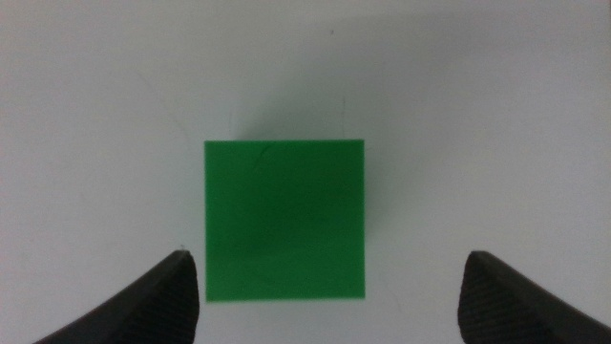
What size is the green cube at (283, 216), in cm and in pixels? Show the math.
Real size ≈ 5.0 cm
Opposite edges: (283, 140), (285, 298)
Apparent size = sqrt((285 - 283)^2 + (298 - 140)^2) = 158 px
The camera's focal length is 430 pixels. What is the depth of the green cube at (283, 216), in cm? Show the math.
Depth = focal length * real size / apparent size = 430 * 5.0 / 158 = 13.6 cm
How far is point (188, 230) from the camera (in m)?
0.18
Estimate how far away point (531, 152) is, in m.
0.18
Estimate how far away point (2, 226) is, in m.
0.18
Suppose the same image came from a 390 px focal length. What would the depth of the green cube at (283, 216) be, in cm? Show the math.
Depth = focal length * real size / apparent size = 390 * 5.0 / 158 = 12.3 cm
